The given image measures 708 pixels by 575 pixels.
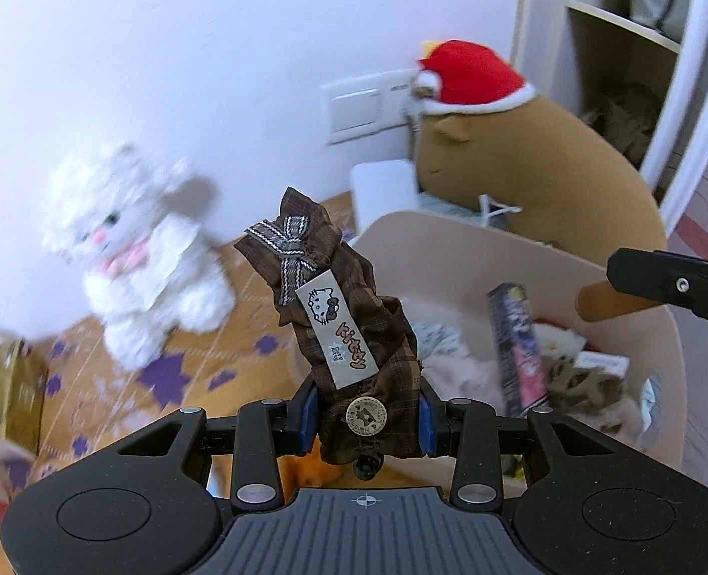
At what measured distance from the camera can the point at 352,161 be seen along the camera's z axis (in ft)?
1.730

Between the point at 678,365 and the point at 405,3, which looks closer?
the point at 678,365

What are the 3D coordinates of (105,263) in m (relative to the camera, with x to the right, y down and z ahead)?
(-0.229, -0.024, 0.291)

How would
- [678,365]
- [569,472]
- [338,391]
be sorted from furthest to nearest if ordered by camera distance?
[678,365], [338,391], [569,472]

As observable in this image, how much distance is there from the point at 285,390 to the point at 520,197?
0.364m

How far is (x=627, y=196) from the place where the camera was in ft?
1.280

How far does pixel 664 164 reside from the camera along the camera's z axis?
443 millimetres

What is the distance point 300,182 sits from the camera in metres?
0.500

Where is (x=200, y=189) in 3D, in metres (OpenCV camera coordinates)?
(-0.186, -0.119, 0.420)

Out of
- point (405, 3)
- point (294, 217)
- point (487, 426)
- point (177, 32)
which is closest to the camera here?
point (487, 426)

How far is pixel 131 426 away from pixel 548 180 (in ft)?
1.819

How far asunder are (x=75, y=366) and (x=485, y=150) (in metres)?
0.579

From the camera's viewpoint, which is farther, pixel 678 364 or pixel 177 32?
pixel 177 32

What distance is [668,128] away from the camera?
0.402 meters

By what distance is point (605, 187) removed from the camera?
15.36 inches

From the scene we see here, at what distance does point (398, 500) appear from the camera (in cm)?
6.0

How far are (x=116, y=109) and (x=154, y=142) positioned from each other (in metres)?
0.061

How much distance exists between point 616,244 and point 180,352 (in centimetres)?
54.8

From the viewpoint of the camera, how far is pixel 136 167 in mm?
281

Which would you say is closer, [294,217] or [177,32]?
[294,217]

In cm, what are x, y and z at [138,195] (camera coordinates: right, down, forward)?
(-19.0, -8.2, 28.4)

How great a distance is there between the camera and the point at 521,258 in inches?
12.34

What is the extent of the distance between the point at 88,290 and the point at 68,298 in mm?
133
